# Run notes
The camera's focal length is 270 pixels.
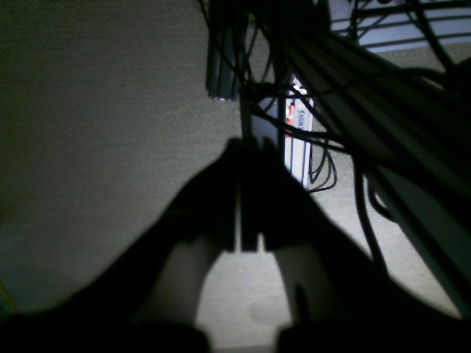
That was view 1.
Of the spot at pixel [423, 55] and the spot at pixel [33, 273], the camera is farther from the spot at pixel [33, 273].
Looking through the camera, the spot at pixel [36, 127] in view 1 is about 65.7 centimeters away.
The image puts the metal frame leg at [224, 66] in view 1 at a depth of 53.6 centimeters.
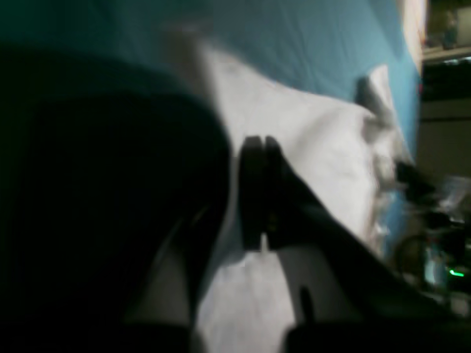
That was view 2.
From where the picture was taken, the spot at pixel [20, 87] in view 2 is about 8.9 centimeters away.
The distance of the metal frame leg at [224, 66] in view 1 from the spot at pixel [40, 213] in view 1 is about 71.4 centimeters.
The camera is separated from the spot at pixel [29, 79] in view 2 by 9.1 centimeters.
